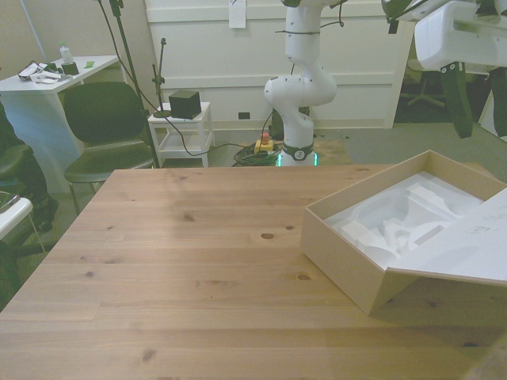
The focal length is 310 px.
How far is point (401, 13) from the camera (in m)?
0.528
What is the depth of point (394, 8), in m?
0.529
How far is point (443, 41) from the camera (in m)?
0.398
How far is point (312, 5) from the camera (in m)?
0.854
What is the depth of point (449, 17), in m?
0.398
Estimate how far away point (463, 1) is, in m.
0.408
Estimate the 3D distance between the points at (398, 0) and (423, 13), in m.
0.104
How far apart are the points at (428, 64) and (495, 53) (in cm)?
10.8
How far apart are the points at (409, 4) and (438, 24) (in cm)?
14.0
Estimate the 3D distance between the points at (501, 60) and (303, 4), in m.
0.557
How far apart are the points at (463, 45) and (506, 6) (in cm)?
9.7
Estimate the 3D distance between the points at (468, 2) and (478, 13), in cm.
2.6
